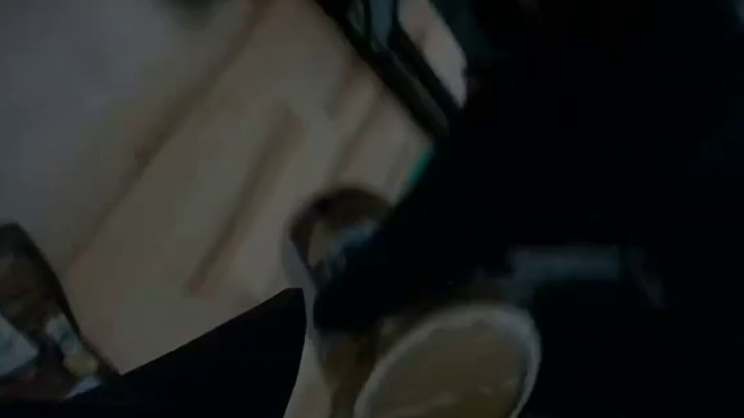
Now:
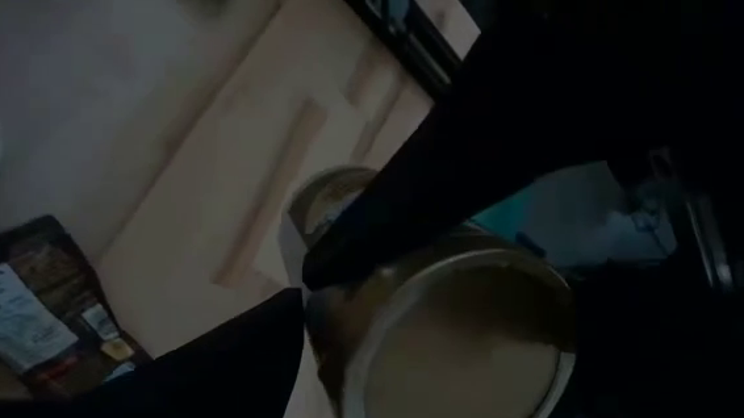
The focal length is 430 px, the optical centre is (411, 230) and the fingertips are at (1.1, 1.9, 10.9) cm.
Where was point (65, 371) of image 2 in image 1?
[22, 387]
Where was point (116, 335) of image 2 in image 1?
[79, 349]
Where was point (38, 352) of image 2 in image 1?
out of view
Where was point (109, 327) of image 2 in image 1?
[72, 340]
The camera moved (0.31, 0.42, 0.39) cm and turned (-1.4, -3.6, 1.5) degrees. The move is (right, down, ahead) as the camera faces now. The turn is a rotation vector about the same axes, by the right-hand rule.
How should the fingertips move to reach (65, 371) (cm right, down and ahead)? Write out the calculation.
In image 1: (22, 387)
Lens distortion: small, but the shift is too small to rely on once the turn is undone
Estimated depth ≈ 24.3 cm
Right of the camera ≈ -19.9 cm
Down from the camera ≈ 8.1 cm
From the fingertips = (right, down, depth) - fingertips = (-19.9, 8.1, 24.3) - (1.1, 1.9, 10.9) = (-21.0, 6.2, 13.4) cm
Is that point where the fingertips would close? no
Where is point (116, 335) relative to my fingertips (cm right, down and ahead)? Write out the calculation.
In image 1: (79, 349)
Lens distortion: small, but the shift is too small to rely on once the turn is undone
Estimated depth ≈ 27.3 cm
Right of the camera ≈ -19.0 cm
Down from the camera ≈ 6.8 cm
From the fingertips = (right, down, depth) - fingertips = (-19.0, 6.8, 27.3) - (1.1, 1.9, 10.9) = (-20.1, 4.9, 16.4) cm
Is that point where the fingertips would close? no
